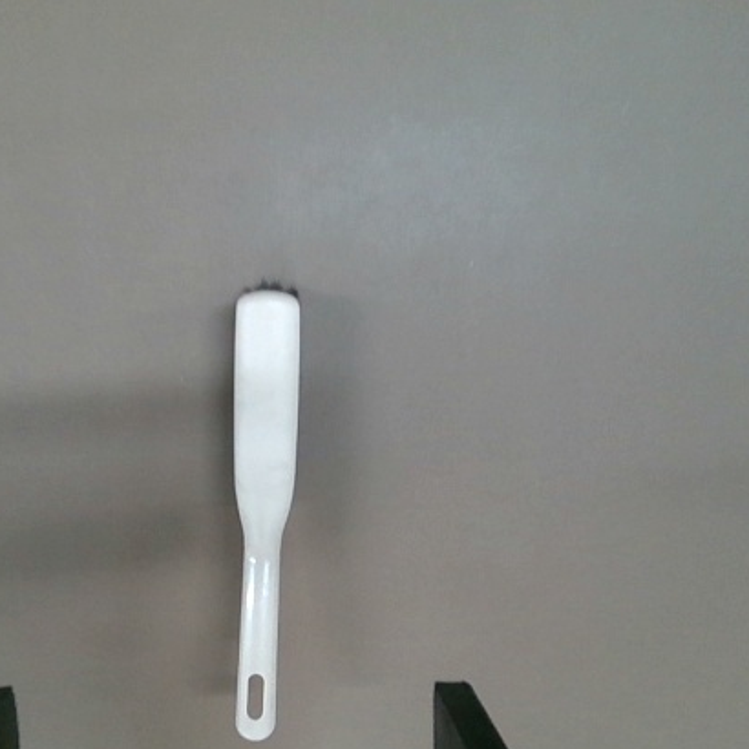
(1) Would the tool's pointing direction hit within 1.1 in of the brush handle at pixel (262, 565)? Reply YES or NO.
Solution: NO.
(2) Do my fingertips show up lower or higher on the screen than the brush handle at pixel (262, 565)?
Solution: Lower.
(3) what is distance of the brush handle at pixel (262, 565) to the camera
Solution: Roughly 18.1 in.
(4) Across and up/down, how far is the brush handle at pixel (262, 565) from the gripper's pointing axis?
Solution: Right by 0.3 in, down by 2.2 in.
